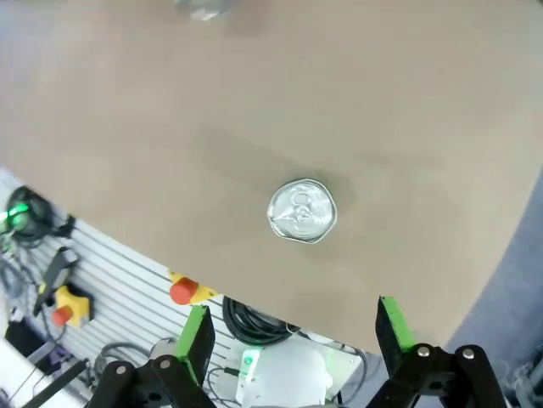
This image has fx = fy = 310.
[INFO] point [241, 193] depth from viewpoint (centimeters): 35.9
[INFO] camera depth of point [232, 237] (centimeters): 37.3
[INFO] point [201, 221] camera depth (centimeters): 37.4
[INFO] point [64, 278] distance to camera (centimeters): 55.4
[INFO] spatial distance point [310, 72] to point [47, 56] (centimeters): 42.7
